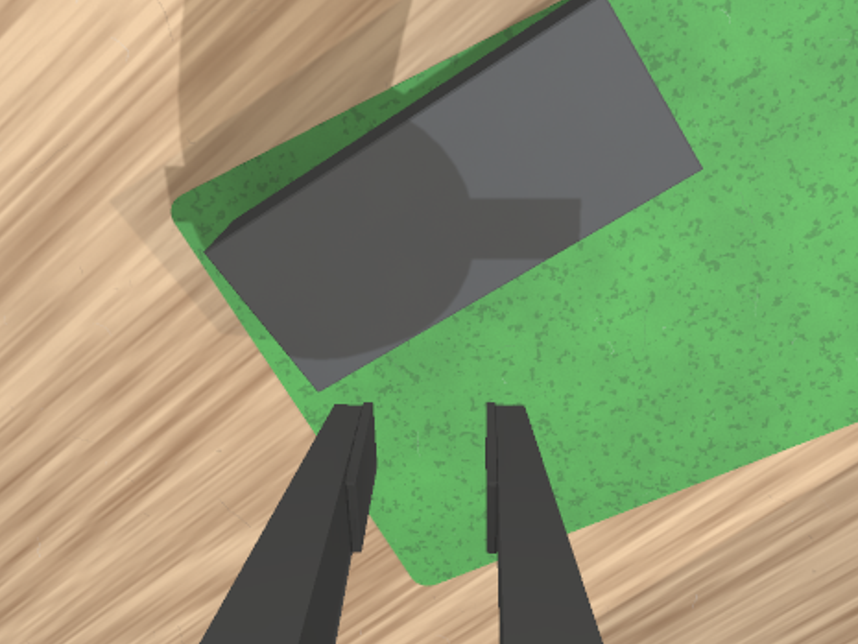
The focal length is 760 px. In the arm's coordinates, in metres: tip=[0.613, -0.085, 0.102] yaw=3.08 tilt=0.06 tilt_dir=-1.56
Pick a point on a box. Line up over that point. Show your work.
Box: pixel (458, 192)
Where the gripper would land: (452, 235)
Offset right in the image ≈ 0.002 m
Offset up in the image ≈ 0.014 m
Image right, in the arm's axes = (cos(yaw), sin(yaw)) = (cos(3.08), sin(3.08)) = (-0.998, 0.062)
Image up, in the arm's axes = (-sin(yaw), cos(yaw)) = (-0.062, -0.998)
Move = offset right · image right + offset up · image up = 0.002 · (-0.998, 0.062) + 0.014 · (-0.062, -0.998) = (-0.003, -0.014) m
Goal = tip + move = (0.613, -0.085) + (-0.003, -0.014) = (0.610, -0.099) m
Length of the move = √((-0.003)² + (-0.014)²) = 0.014 m
Lined up before the move (within 0.02 m)? 0.014 < 0.02, so yes
